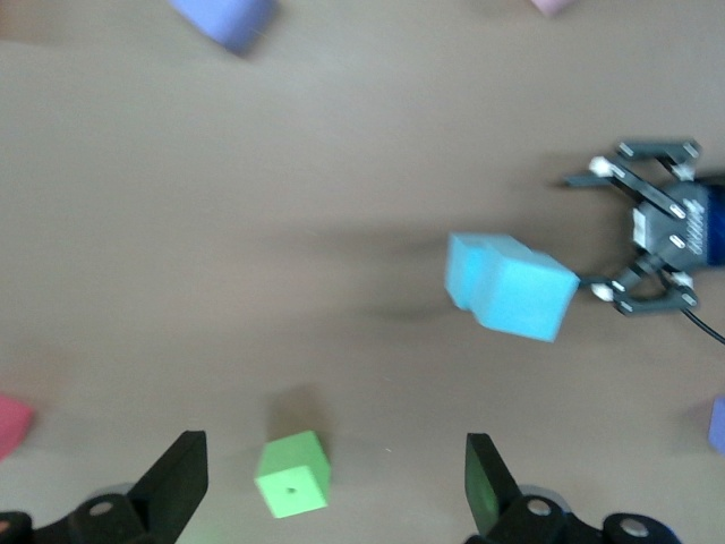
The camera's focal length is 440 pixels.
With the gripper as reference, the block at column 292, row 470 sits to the left.
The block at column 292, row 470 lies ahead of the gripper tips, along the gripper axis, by 288 millimetres.
